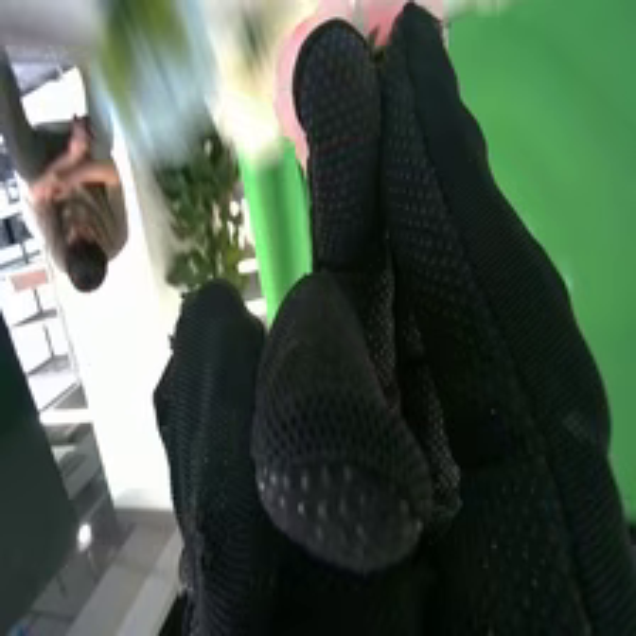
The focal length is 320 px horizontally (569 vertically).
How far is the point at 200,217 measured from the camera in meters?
2.760

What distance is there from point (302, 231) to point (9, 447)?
1007 millimetres

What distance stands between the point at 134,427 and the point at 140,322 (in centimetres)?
63.9

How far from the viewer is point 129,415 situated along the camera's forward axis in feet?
9.891

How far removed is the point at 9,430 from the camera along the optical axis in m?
0.650

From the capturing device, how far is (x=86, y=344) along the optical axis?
116.21 inches

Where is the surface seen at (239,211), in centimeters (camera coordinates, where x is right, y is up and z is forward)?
(-75.1, 54.3, 297.0)

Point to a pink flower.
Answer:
(288,80)

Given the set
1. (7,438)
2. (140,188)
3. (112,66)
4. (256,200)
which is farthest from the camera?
(140,188)

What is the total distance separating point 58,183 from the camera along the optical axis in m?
1.749

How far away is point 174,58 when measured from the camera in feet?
0.363

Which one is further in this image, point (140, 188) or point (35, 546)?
point (140, 188)

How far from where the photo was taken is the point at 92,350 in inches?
116.19

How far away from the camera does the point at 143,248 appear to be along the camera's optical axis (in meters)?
2.664

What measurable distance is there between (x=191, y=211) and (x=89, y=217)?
2.966 ft

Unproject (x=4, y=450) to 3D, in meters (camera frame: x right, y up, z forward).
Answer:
(-0.634, -0.151, 0.638)

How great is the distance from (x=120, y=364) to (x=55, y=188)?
1387mm

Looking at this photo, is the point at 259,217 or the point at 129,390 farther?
the point at 129,390
